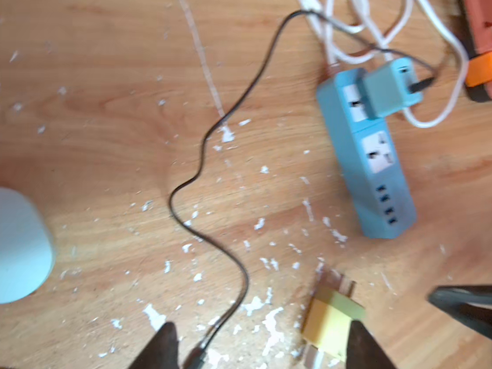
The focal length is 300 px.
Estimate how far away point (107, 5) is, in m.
0.222
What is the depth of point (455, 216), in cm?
38.2
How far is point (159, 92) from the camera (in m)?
0.231
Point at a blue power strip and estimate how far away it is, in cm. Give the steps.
Position in the image: (359, 134)
Opposite edges: (339, 73), (394, 238)
Apparent size = sqrt((394 - 339)^2 + (238 - 73)^2) = 174 px
True size: about 15.7 cm
Depth = focal length * true size / apparent size = 300 * 15.7 / 174 = 27.1 cm
